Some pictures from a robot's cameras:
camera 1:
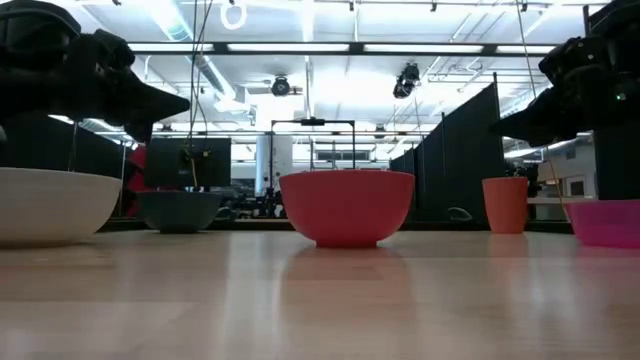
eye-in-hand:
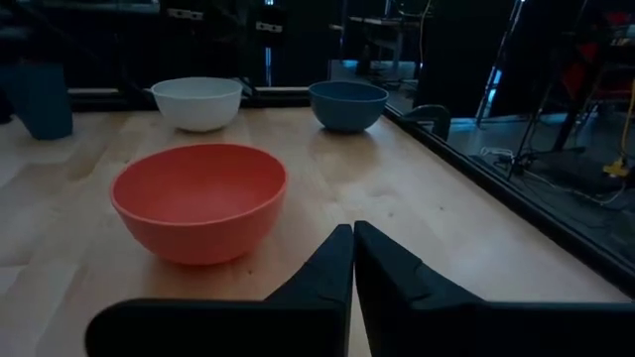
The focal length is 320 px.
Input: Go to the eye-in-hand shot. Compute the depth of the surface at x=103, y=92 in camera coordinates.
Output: around 66.9 centimeters
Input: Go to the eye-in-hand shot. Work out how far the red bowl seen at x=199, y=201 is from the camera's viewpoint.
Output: around 32.6 centimeters
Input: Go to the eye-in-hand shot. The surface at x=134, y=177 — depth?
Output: around 28.4 centimeters
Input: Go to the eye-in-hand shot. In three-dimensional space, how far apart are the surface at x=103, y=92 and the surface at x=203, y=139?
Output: around 31.3 centimeters
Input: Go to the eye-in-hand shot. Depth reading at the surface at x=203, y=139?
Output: around 53.5 centimeters
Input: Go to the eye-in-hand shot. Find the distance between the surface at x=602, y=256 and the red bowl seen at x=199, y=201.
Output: around 40.2 centimeters
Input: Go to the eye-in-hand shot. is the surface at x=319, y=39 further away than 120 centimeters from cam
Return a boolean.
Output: true
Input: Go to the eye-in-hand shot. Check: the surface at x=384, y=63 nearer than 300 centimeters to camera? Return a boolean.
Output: false
